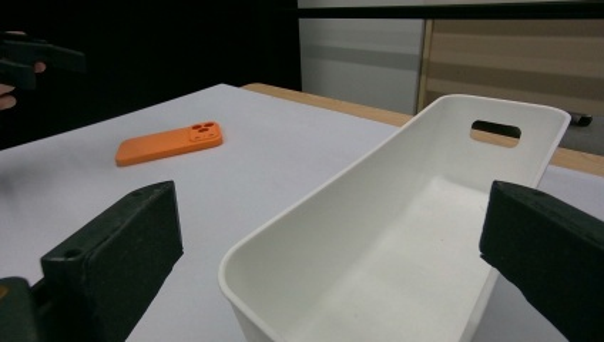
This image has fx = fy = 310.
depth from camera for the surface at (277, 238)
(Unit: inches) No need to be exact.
Approximately 6in.
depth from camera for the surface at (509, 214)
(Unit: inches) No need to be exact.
Approximately 3in.
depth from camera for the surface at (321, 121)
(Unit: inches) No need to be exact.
Approximately 20in.
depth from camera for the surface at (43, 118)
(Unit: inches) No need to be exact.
Approximately 37in.
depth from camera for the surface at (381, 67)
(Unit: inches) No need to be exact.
Approximately 61in.
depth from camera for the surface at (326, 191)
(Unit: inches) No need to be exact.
Approximately 7in.
